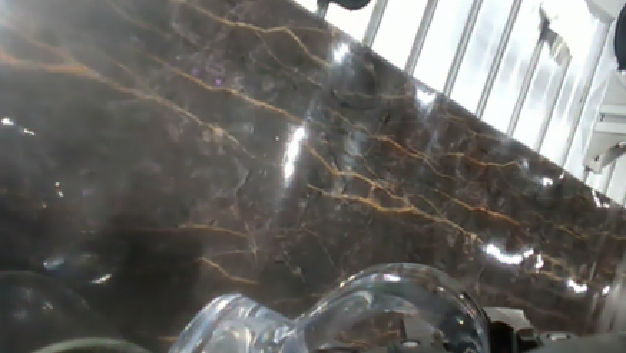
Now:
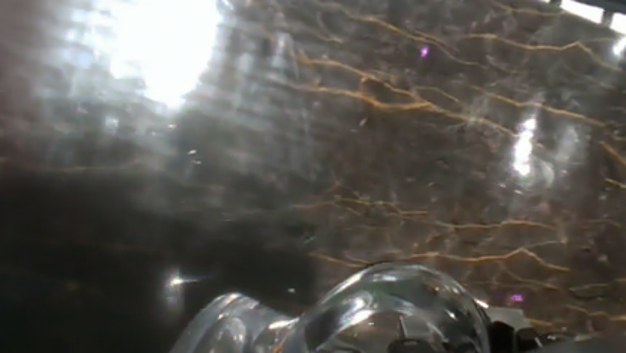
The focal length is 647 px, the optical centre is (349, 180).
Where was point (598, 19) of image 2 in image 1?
[311, 6]
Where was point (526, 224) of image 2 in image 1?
[210, 229]
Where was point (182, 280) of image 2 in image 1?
out of view
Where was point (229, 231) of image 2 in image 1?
out of view
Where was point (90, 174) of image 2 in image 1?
out of view
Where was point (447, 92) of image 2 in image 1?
[115, 58]
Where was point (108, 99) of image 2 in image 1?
out of view
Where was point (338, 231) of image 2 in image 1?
out of view
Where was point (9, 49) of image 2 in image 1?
out of view
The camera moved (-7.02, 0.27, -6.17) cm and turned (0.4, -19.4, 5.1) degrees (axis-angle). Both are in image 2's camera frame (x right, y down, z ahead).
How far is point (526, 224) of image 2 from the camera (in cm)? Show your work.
In image 1: (210, 229)
Lens distortion: small
Corrected for the turn = (210, 229) rotated by (-0.4, 19.4, -5.1) degrees = (436, 235)
Shift in x = 436 − 526 = -90 px
Pixels from centre = 436 − 349 = 87 px
Depth = (focal length × move right − pixels from centre × move ahead) ÷ shift = (647 × (-7.02) − 87 × (-6.17)) ÷ (-90) = (-4541.94 − (-536.79)) ÷ (-90) = -4005.15 ÷ (-90) = 44.5 cm
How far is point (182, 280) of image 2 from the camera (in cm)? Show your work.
In image 1: out of view, so can't triangulate
Estimated depth ≈ 36.6 cm
